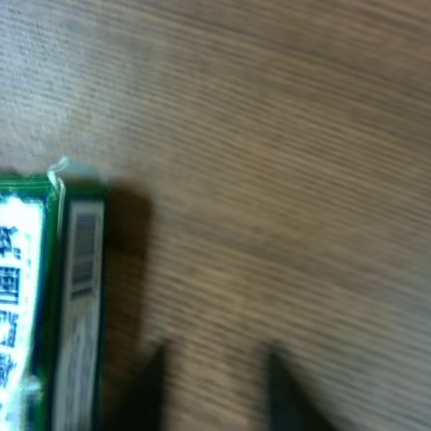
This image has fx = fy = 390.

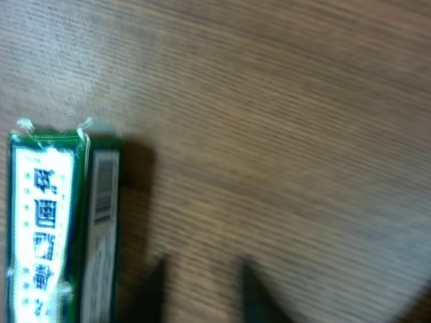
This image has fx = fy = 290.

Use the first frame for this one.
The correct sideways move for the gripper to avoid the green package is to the right.
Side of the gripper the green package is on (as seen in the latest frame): left
